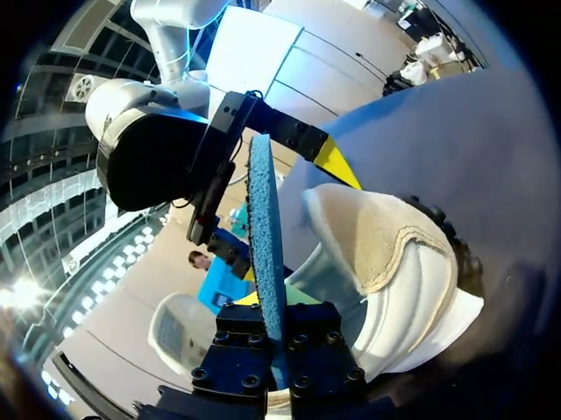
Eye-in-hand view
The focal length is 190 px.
Give me the depth of point (394, 129). No need to be exact.
Answer: The depth is 23 cm.
Give me the depth of point (145, 304). No need to be exact.
Answer: The depth is 153 cm.
Give me the depth of point (365, 181). No need to be exact.
Answer: The depth is 25 cm.
Give me the depth of point (324, 96). No need to be exact.
Answer: The depth is 173 cm.
Give me the depth of point (220, 286). No need to be exact.
Answer: The depth is 51 cm.
Give me the depth of point (308, 73). No need to be exact.
Answer: The depth is 160 cm.
